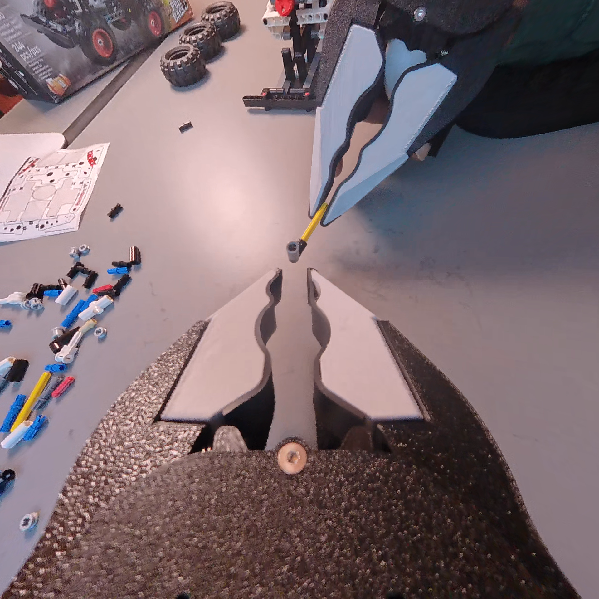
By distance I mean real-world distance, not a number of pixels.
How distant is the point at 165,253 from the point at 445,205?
0.772ft

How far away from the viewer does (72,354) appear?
187 mm

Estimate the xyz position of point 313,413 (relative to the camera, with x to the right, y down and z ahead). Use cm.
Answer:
(0.8, 6.8, 15.1)

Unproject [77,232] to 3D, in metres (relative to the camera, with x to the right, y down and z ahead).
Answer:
(-0.218, -0.065, 0.247)

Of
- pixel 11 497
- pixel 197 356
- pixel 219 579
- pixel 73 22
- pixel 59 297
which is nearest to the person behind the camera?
pixel 219 579

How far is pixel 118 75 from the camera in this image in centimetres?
37.5

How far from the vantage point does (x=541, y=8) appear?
0.16m

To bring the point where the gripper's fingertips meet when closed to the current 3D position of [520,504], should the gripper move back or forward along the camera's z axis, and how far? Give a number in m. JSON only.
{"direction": "back", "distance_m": 0.103}

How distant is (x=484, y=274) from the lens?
0.557 feet

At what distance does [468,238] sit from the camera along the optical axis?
0.598 ft

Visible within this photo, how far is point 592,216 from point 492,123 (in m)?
0.10

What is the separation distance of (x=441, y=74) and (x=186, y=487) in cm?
20.2

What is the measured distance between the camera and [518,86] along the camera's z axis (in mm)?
209

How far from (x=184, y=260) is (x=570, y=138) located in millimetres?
333

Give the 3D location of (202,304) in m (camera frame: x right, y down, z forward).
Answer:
(-0.075, 0.004, 0.193)

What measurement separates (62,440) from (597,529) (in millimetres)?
294

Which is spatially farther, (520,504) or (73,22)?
(73,22)

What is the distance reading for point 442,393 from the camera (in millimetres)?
70

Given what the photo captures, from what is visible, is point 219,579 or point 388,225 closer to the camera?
point 219,579

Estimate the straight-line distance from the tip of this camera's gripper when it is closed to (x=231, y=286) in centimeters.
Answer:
6.9

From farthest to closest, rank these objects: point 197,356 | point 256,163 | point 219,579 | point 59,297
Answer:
point 256,163
point 59,297
point 197,356
point 219,579

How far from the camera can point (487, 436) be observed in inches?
2.36

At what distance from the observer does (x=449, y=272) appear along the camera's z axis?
6.85 inches

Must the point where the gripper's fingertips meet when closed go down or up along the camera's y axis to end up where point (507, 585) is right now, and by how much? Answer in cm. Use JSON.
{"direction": "down", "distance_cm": 5.7}

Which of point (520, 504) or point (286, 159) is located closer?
point (520, 504)

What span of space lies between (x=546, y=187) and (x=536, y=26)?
106 mm

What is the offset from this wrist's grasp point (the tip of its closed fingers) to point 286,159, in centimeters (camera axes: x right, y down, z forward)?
(-1.2, -12.2, 9.3)
